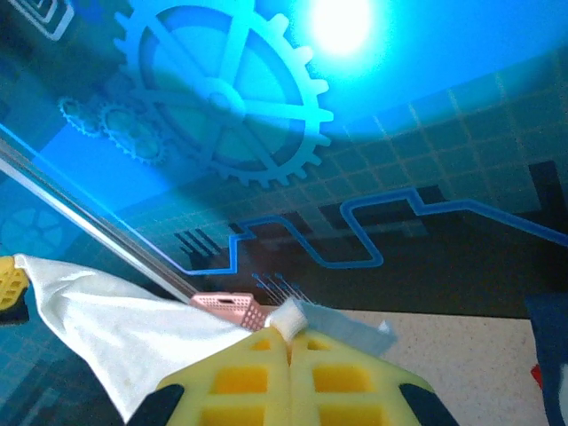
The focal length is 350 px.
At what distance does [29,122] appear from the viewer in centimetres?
64.7

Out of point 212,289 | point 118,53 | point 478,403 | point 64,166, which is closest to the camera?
point 118,53

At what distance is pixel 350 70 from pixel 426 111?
83 mm

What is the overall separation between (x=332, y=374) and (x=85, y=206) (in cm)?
91.7

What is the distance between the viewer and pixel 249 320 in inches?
31.59

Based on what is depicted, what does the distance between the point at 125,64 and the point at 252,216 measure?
0.293 meters

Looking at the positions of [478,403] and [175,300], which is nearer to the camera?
[478,403]

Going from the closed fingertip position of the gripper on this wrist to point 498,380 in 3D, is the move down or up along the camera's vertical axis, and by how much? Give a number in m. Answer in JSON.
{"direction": "down", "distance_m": 0.196}

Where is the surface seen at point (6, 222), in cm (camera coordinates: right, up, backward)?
(-61.3, -1.3, -75.6)

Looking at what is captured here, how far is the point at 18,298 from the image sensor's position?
1.356 ft

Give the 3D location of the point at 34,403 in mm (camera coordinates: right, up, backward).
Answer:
(-548, -407, -751)

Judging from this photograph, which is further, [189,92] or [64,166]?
[64,166]

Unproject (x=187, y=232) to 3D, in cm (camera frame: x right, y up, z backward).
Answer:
(-21.0, -3.5, -74.9)

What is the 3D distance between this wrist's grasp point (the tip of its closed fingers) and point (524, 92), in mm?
307

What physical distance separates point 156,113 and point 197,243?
0.353 metres

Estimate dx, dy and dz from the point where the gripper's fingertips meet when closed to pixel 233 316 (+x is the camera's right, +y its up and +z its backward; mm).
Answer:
(-141, -236, -847)

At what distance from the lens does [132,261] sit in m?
0.928

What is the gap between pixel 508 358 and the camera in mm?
494

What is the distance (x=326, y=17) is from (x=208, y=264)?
2.129 ft

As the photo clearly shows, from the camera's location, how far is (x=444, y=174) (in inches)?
14.90

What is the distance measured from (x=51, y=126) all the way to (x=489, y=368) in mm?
832

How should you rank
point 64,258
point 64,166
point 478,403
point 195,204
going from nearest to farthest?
point 478,403 < point 195,204 < point 64,166 < point 64,258

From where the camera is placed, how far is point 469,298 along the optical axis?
0.534 meters

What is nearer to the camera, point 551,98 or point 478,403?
point 551,98

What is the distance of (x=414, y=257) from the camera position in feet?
1.676

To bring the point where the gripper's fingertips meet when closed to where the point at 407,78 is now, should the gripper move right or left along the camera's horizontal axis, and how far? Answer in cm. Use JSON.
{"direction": "right", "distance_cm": 11.0}

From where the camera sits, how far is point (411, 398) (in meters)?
0.059
